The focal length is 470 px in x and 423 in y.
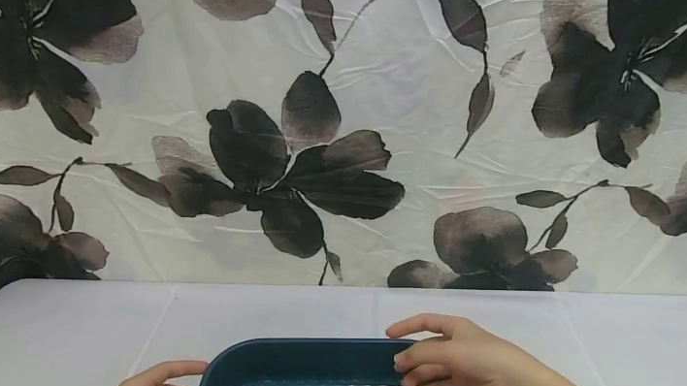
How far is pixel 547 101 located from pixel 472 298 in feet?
1.003

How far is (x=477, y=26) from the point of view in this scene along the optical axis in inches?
17.81

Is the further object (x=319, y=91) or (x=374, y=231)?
(x=374, y=231)

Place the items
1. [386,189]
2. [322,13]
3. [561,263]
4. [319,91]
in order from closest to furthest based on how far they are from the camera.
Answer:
[322,13], [319,91], [386,189], [561,263]

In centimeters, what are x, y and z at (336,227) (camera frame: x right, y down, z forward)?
(-0.8, 4.9, 60.3)

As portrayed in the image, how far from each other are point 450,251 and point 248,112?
0.322m

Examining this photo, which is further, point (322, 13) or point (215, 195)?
point (215, 195)

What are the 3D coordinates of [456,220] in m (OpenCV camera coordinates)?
(0.143, 0.039, 0.593)

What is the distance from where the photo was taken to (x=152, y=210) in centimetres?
59.5

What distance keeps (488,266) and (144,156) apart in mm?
458

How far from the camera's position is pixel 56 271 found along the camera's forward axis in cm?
66.0

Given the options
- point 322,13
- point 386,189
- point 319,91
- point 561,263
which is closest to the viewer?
point 322,13

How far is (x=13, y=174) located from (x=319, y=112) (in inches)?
14.98

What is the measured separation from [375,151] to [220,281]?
0.298 m

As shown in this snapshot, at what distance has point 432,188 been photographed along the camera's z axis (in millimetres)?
565

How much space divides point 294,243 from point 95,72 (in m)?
0.311

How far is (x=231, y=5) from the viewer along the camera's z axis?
0.448 meters

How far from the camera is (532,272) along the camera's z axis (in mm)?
643

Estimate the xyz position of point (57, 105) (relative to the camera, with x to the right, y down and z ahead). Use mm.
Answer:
(-310, -106, 525)

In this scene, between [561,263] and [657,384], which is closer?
[657,384]

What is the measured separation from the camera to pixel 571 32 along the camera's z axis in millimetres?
459

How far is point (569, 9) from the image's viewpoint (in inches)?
17.56

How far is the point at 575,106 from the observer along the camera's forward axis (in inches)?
19.84
